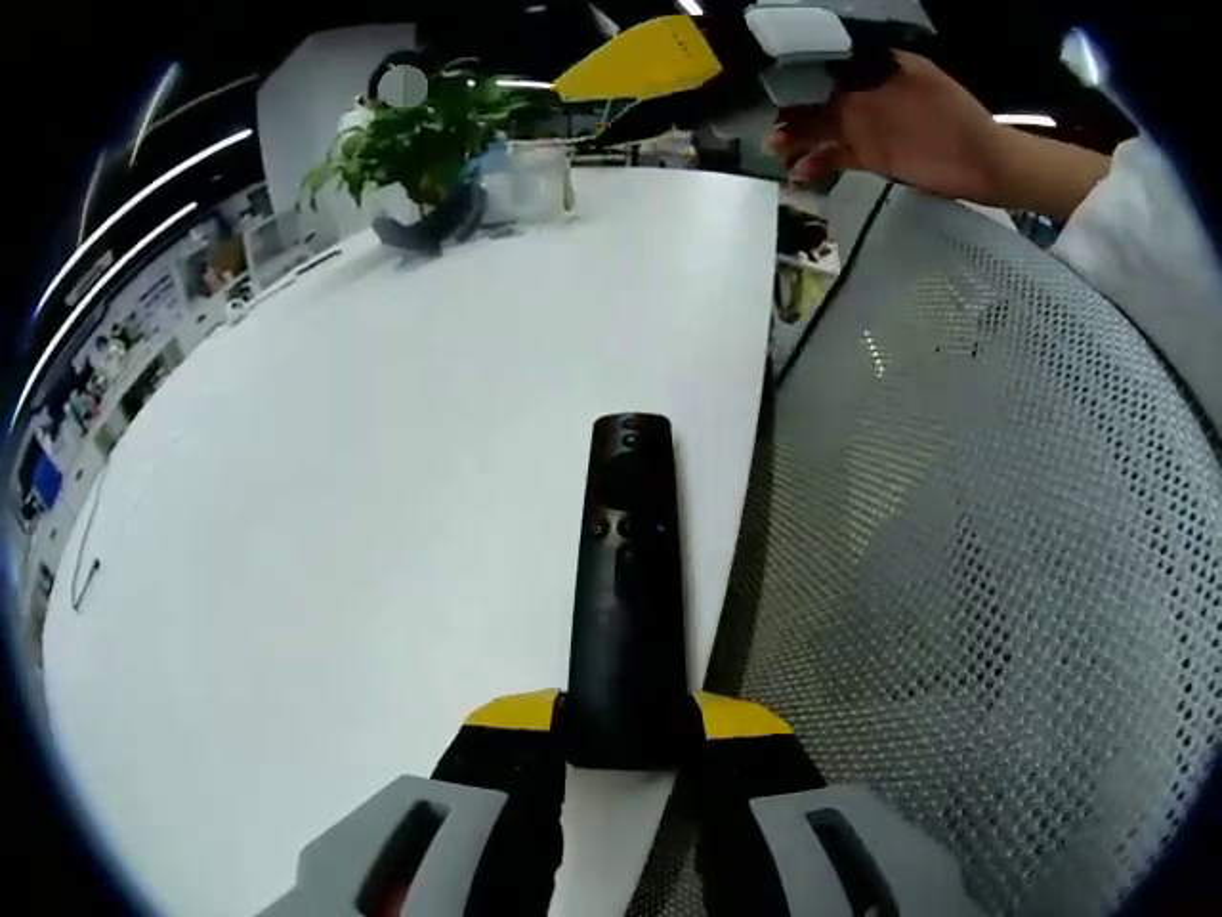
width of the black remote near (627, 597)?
3.4 centimetres
